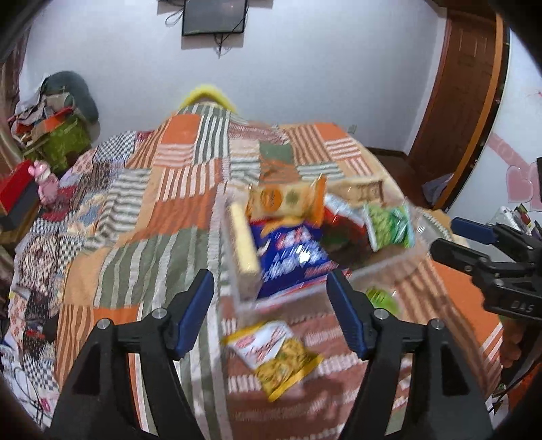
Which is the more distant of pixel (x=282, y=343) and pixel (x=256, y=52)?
pixel (x=256, y=52)

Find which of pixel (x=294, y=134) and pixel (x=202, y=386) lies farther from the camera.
pixel (x=294, y=134)

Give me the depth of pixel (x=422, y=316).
roughly 19.8 cm

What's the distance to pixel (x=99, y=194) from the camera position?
roughly 54.6 cm

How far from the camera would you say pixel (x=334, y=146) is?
roughly 62.8 cm

